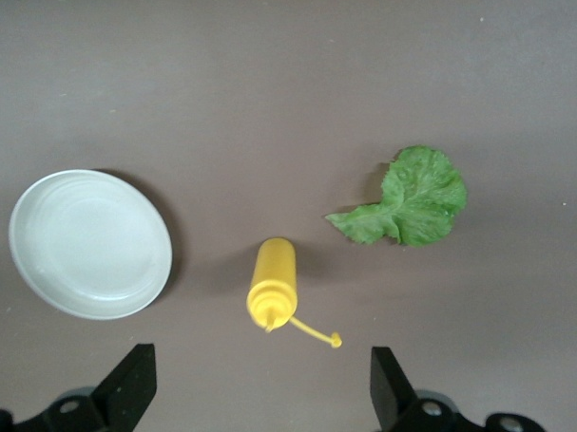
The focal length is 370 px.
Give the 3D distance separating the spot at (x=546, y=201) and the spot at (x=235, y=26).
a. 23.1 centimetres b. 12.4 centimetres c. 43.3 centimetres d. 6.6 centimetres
c
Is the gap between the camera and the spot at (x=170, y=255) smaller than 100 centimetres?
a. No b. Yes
b
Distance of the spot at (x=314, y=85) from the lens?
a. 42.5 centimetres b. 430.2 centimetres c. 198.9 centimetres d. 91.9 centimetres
a
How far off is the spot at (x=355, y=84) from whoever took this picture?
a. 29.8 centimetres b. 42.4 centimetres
b
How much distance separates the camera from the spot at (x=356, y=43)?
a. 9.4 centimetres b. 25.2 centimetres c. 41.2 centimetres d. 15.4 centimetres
c
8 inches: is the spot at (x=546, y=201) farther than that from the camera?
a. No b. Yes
b
